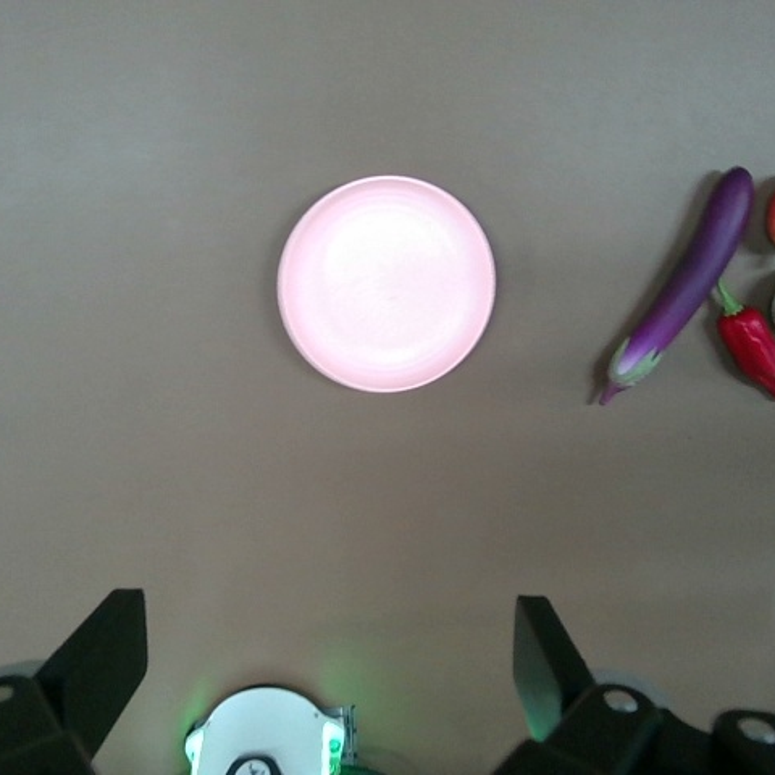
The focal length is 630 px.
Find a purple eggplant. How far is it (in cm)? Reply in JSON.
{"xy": [727, 213], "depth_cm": 56.7}
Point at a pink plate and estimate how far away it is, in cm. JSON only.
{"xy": [386, 283], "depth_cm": 59.4}
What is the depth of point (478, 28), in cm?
54.0
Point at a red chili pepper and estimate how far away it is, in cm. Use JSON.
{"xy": [745, 330], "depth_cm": 60.5}
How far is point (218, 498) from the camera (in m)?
0.655
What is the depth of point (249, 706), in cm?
70.8
